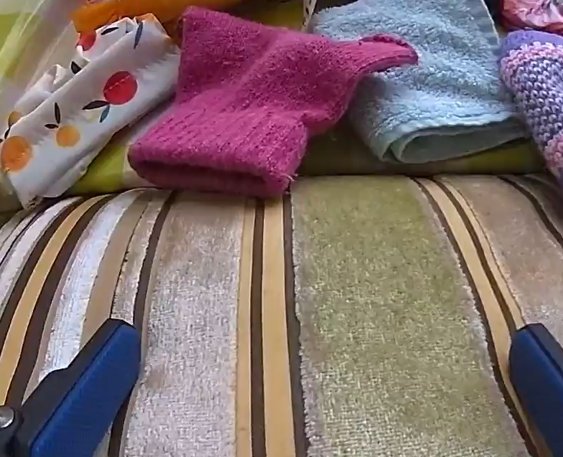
Comparing the point at (326, 168) and the point at (429, 380), the smaller distance from the camera belongs to the point at (429, 380).
The camera sees the point at (132, 31) at a depth of 6.9 inches.
The point at (171, 216) has a depth from the camera of 6.2 inches.
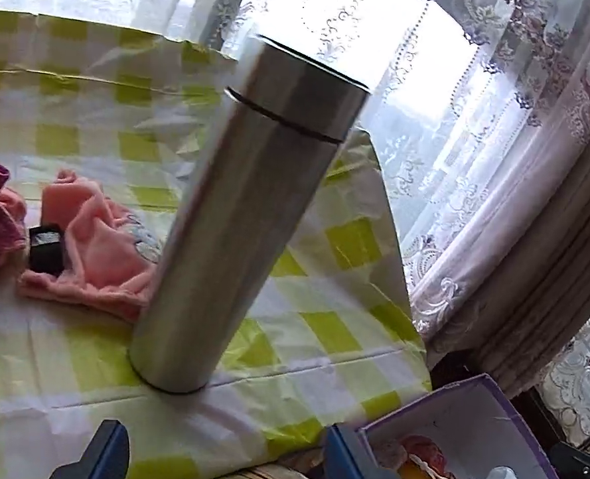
Comparing the point at (20, 351) and the point at (499, 327), the smaller distance from the camera belongs to the point at (20, 351).
The camera sees the point at (468, 129) at a depth of 42.8 inches.
The point at (534, 401) has a depth from the camera of 69.2 inches.
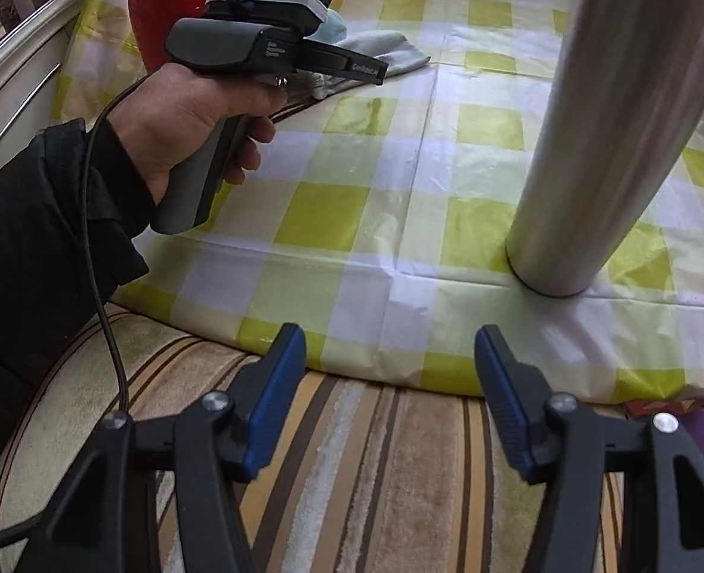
Comparing the point at (436, 58) and the point at (124, 352), the smaller distance from the camera belongs to the point at (124, 352).
The camera sees the point at (641, 313) at a depth of 7.0 inches.
The point at (462, 444) has a depth from the camera of 6.1 inches.
